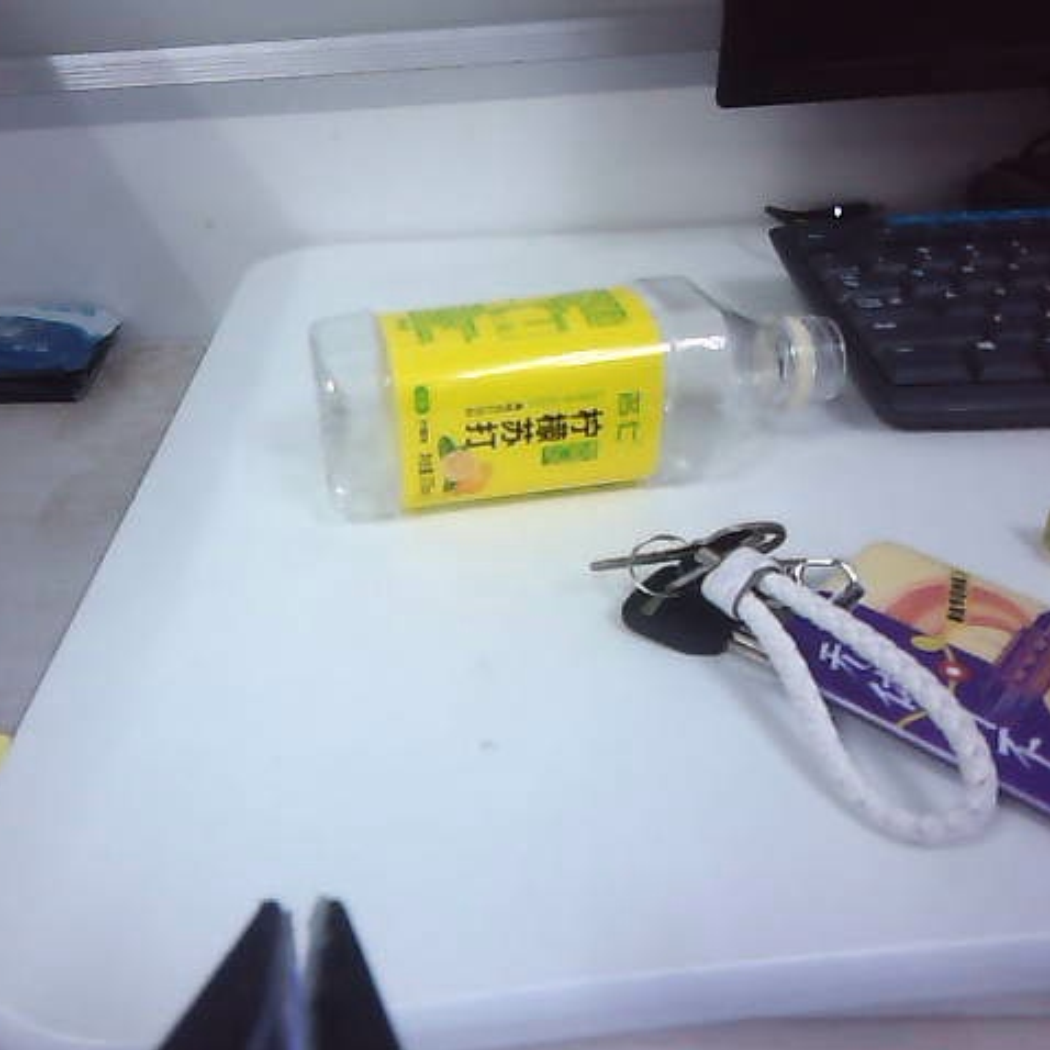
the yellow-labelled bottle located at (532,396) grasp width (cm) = 6
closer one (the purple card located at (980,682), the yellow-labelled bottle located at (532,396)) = purple card
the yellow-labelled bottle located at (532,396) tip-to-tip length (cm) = 18
